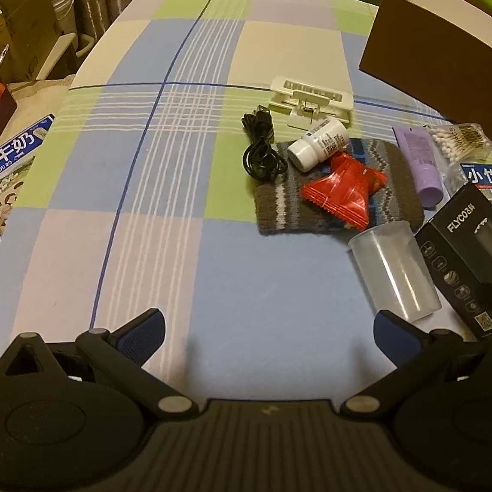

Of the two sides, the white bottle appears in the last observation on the right.
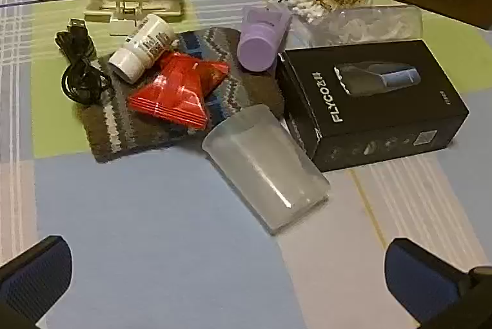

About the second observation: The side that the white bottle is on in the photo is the left.
